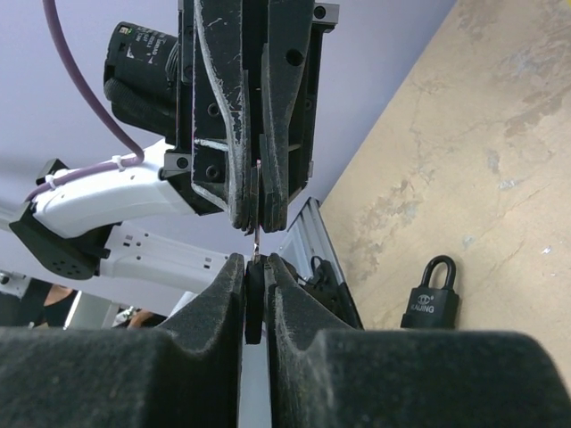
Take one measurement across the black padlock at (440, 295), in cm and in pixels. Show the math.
True span ≈ 4.8 cm
Edges: (412, 289), (459, 299)
Apparent span = sqrt((459 - 412)^2 + (299 - 289)^2) = 48 px
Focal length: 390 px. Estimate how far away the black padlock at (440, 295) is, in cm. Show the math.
Depth = focal length * true span / apparent span = 390 * 4.8 / 48 = 39.0 cm
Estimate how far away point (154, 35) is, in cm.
25.6
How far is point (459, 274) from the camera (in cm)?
40.7
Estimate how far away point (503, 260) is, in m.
0.36
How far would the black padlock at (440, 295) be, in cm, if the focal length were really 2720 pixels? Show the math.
Depth = focal length * true span / apparent span = 2720 * 4.8 / 48 = 272.0 cm
